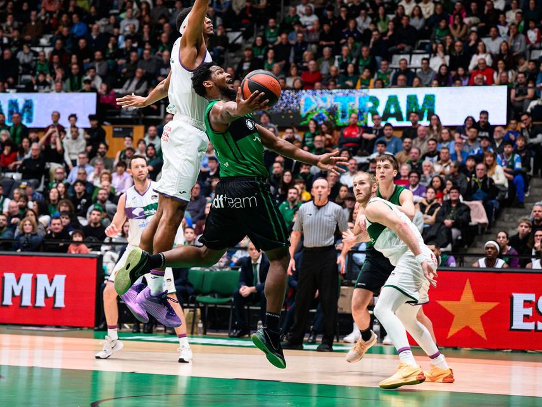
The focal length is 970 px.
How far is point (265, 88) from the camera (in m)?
7.777
